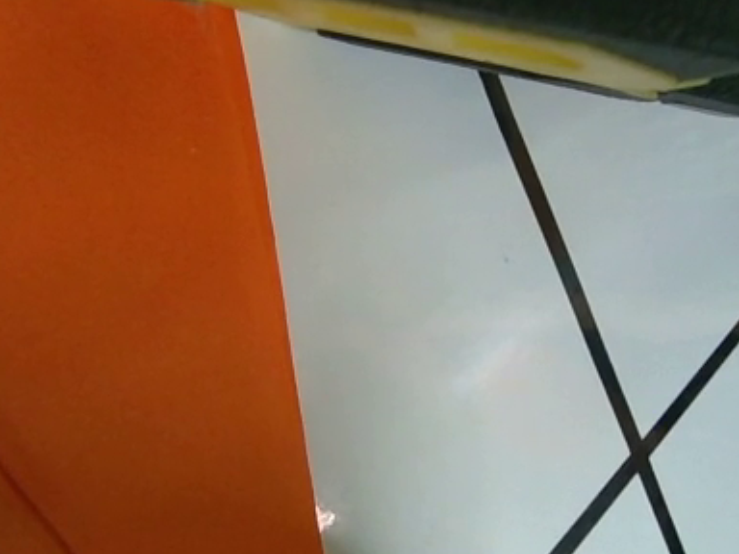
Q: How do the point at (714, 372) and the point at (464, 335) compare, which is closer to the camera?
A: point at (464, 335)
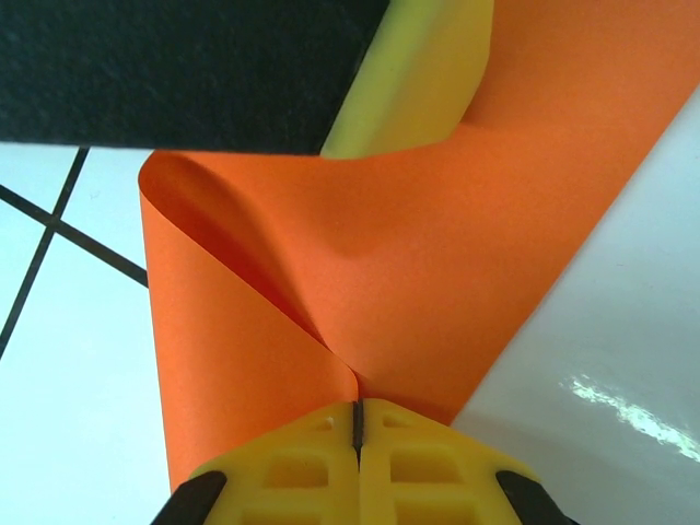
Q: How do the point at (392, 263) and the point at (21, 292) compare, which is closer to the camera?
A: point at (392, 263)
